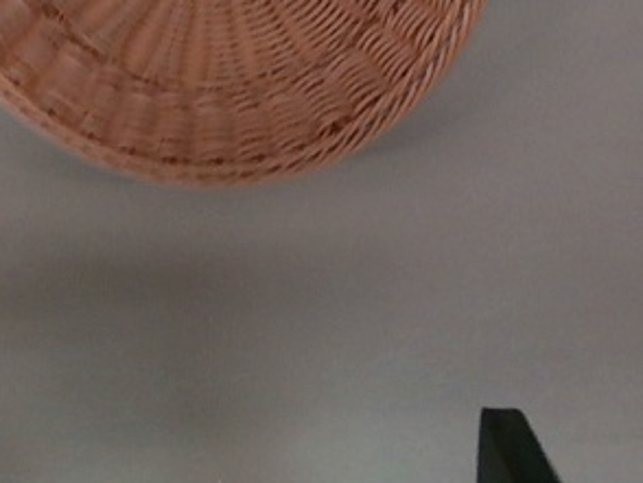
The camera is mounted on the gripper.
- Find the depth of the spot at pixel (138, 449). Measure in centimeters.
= 62.1
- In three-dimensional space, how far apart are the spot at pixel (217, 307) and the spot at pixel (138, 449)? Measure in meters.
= 0.135
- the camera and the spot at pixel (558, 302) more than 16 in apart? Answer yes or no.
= Yes
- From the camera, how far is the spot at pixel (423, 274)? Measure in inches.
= 21.8
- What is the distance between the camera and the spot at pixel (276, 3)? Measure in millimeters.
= 453
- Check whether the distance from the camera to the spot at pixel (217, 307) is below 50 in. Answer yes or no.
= Yes
